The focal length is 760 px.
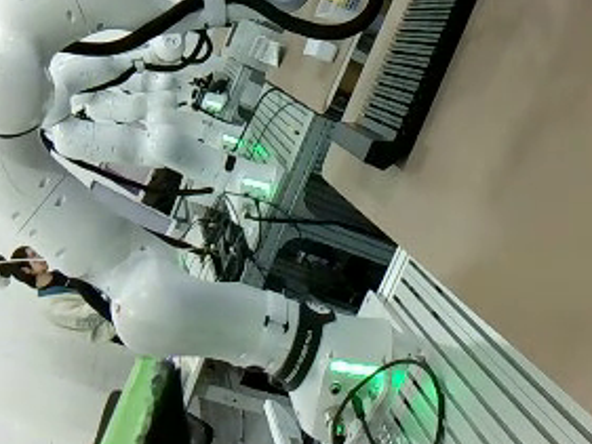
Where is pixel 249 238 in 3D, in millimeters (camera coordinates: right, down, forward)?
(-134, 49, 2183)

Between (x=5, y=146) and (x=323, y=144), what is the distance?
1.332 meters

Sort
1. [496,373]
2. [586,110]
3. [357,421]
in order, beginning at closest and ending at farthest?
[586,110] < [496,373] < [357,421]

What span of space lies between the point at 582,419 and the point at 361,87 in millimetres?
622

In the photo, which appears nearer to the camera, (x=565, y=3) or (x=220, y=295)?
(x=565, y=3)

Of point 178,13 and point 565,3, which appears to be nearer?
point 565,3

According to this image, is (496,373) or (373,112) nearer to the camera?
(496,373)

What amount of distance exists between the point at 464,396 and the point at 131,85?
1754 mm

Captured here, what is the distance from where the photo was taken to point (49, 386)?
4464mm

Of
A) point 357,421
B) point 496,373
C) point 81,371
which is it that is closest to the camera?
point 496,373

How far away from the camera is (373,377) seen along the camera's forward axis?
1033 mm

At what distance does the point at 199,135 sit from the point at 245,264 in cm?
41.0

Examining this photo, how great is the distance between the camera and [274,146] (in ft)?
8.017

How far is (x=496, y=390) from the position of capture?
2.700 feet

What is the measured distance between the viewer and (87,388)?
464.2cm

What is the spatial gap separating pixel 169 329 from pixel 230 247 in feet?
4.489

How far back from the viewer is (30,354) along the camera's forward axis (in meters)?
4.707

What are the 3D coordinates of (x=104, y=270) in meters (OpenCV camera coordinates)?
(-0.250, 0.065, 0.970)

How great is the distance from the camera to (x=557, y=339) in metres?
0.507

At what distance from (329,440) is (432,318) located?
9.02 inches

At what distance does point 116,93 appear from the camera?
2.345 meters

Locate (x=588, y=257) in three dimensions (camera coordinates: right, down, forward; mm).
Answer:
(204, 28, 504)

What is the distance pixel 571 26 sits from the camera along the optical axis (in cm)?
62.6
